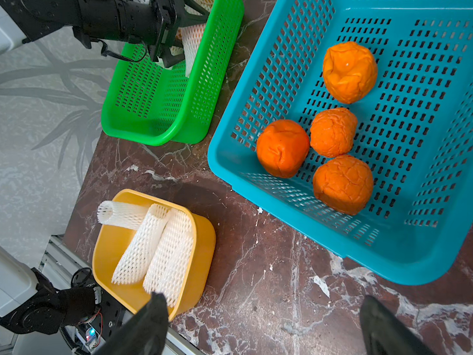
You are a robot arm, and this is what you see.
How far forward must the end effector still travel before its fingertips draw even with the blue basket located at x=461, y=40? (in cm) 25.4 cm
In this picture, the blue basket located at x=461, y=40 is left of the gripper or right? right
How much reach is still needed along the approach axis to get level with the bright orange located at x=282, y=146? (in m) 0.203 m
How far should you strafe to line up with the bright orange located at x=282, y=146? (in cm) 2.5 cm right
